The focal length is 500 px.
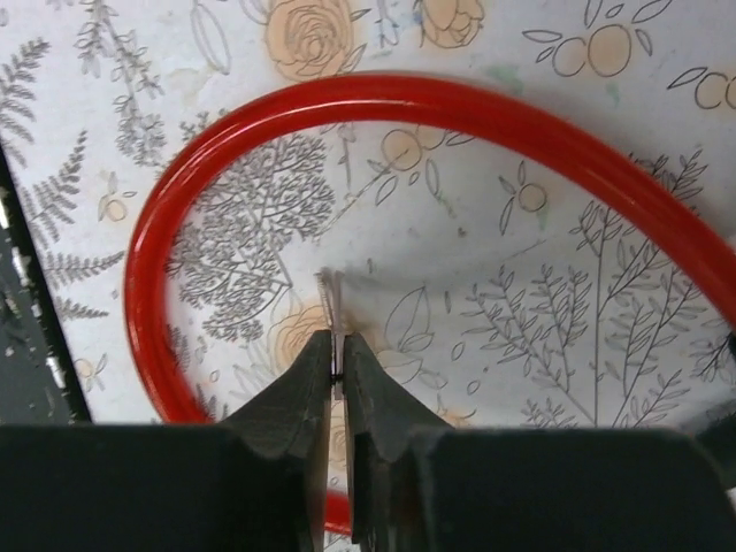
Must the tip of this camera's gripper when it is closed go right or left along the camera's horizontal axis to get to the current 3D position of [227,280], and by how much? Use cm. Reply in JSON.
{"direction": "left", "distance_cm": 4.1}

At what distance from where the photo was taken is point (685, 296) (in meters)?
0.16

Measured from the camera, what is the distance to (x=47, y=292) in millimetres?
189

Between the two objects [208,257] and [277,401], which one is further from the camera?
[208,257]

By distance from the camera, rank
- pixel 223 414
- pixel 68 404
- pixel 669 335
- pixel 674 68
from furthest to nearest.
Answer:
pixel 68 404 → pixel 669 335 → pixel 674 68 → pixel 223 414

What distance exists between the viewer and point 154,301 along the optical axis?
0.18m

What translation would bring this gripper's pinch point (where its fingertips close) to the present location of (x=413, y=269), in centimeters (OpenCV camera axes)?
(2.4, -2.2, 1.7)

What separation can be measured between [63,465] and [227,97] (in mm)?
141

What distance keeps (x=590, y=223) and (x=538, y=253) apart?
1.7cm

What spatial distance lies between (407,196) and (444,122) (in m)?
0.03

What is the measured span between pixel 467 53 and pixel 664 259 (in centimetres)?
8.5

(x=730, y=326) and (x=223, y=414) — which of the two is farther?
(x=730, y=326)

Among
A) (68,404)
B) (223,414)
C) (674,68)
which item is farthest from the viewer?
(68,404)

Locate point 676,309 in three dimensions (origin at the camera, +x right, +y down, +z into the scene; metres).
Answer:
(0.096, 0.011, 0.160)

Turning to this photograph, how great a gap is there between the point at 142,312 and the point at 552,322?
14.3cm

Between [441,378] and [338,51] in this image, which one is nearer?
[338,51]

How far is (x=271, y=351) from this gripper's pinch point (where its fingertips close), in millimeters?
45

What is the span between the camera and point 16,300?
0.19 metres

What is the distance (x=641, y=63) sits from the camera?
137 millimetres

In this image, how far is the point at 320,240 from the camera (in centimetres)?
16.6

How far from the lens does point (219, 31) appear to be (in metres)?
0.15

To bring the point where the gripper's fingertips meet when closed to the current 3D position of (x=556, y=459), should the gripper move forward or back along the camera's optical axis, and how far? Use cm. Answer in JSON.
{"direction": "back", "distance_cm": 11.5}

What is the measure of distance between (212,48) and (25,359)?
0.15 m

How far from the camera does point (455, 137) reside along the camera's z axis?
0.489 feet

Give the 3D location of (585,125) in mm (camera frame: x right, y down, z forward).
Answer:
(61, -42, 144)

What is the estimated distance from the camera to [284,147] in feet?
0.51

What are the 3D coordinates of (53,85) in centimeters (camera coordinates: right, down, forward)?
(-10.4, -6.3, 15.8)
